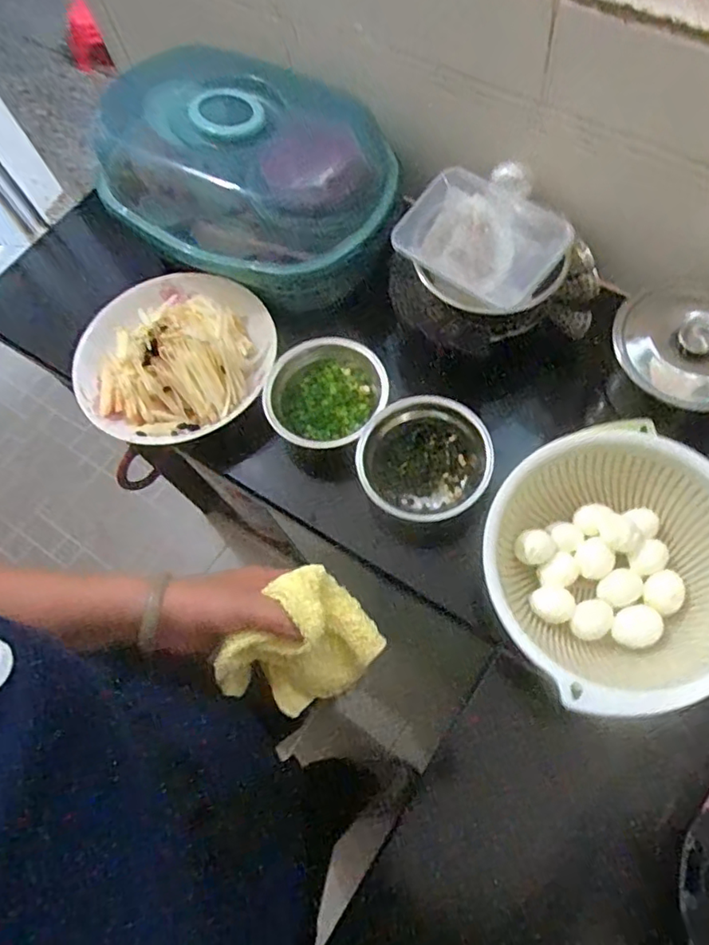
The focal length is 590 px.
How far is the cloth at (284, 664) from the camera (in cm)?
46.0
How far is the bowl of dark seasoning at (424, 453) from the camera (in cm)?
61.2
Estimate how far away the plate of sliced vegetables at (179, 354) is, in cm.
65.5
